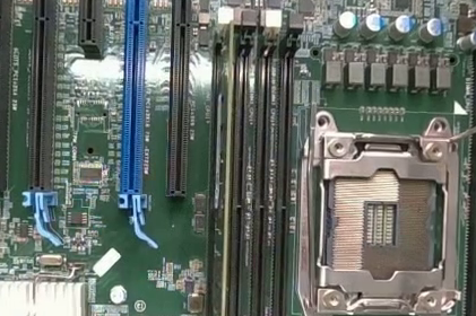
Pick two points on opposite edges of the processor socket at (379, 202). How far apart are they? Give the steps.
True span ≈ 8.3 cm
Edges: (378, 313), (380, 135)
Apparent span = √((380 − 378)² + (313 − 135)²) = 178 px
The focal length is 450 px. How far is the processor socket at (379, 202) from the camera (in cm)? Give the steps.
Depth = focal length × true span ÷ apparent span = 450 × 8.3 ÷ 178 = 21.0 cm
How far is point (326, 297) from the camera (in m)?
0.20
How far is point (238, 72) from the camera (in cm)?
20.3
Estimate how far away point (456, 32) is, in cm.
21.1
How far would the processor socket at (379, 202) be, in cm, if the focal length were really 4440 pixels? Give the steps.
Depth = focal length × true span ÷ apparent span = 4440 × 8.3 ÷ 178 = 207.0 cm
